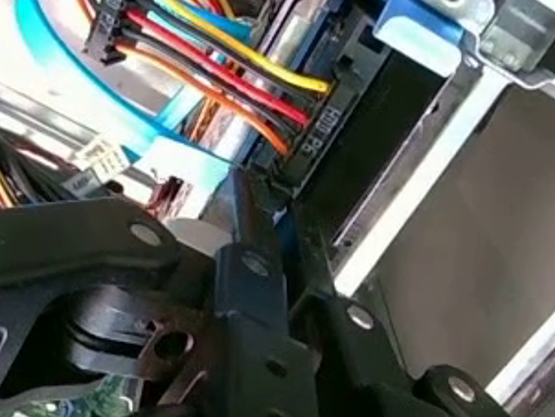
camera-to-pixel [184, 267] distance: 11.5 cm
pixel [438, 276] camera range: 27.0 cm
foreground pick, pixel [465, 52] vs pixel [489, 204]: pixel [465, 52]
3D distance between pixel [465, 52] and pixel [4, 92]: 21.7 cm
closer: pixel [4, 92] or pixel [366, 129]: pixel [366, 129]
